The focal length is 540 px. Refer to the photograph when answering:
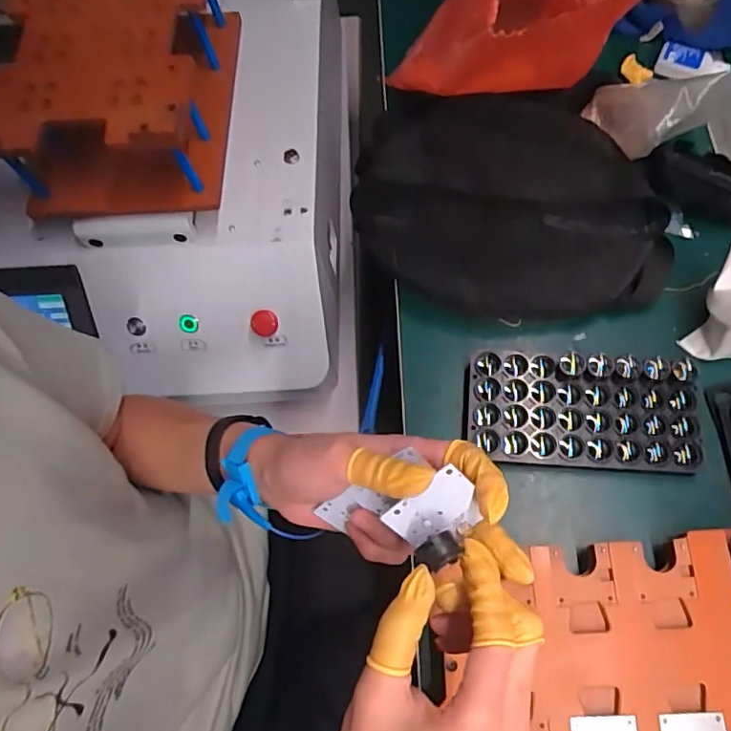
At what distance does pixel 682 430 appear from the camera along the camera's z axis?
424mm

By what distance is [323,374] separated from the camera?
637mm

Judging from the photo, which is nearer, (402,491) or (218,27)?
(402,491)

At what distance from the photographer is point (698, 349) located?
0.462 metres

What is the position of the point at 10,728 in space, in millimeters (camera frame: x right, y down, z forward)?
(-169, 175, 267)

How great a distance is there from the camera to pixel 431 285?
0.517 m

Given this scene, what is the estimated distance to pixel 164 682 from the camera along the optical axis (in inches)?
16.00

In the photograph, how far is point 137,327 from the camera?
63.6 centimetres

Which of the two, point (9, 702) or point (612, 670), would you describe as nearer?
point (9, 702)

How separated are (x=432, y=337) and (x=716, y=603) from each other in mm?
312

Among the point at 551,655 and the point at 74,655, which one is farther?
the point at 551,655

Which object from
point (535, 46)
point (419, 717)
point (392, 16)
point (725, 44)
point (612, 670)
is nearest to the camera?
point (419, 717)

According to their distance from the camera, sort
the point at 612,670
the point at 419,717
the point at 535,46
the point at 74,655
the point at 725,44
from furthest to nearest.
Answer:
the point at 725,44
the point at 535,46
the point at 612,670
the point at 74,655
the point at 419,717

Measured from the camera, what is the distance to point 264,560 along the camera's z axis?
1.876 feet

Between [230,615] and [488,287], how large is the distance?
0.386 meters

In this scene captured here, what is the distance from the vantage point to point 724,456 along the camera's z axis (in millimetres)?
419

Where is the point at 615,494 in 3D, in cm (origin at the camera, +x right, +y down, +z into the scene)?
(21.7, 11.2, 43.8)

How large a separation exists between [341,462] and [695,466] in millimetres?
308

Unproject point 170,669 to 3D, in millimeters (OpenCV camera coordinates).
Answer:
(-147, 233, 414)

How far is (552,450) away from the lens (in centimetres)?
43.3

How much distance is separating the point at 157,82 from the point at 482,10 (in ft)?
0.962

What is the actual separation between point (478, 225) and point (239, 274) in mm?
263

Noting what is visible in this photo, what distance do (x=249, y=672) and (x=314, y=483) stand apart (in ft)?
1.113
